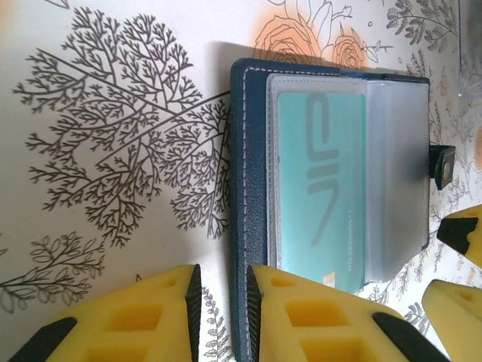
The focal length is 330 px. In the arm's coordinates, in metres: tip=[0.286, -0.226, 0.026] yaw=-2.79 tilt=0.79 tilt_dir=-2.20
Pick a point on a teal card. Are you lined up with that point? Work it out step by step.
Teal card: pixel (319, 175)
Where the gripper would land, going straight down: (199, 268)
Offset right in the picture ≈ 0.045 m
Offset up in the picture ≈ 0.026 m
Picture right, in the arm's axes = (cos(yaw), sin(yaw)) = (cos(-2.79), sin(-2.79)) = (-0.939, -0.344)
Picture up, in the arm's axes = (-sin(yaw), cos(yaw)) = (0.344, -0.939)
Move = offset right · picture right + offset up · picture up = 0.045 · (-0.939, -0.344) + 0.026 · (0.344, -0.939) = (-0.033, -0.040) m
New position = tip + move = (0.286, -0.226) + (-0.033, -0.040) = (0.253, -0.266) m
Length of the move = √((-0.033)² + (-0.040)²) = 0.052 m
Lined up (within 0.02 m)? 0.052 ≥ 0.02, so no
